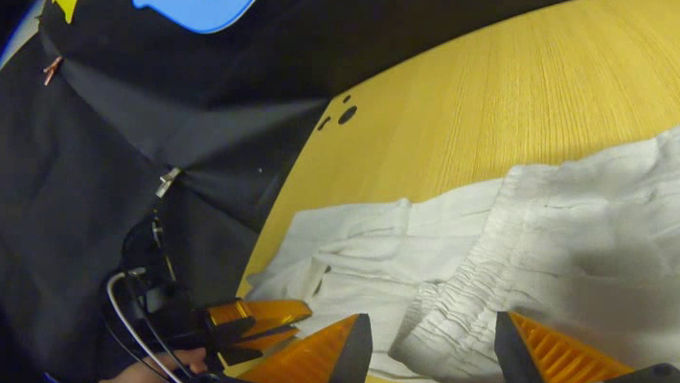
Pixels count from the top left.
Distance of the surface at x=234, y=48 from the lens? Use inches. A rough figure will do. Close to 22 inches.
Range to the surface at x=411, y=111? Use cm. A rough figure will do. I'd say 45 centimetres.
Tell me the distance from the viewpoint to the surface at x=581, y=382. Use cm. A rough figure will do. Roughly 6 centimetres.
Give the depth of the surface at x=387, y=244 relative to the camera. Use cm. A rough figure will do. Estimated at 29 centimetres.
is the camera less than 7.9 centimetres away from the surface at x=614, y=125 no
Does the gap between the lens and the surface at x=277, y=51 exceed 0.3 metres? yes
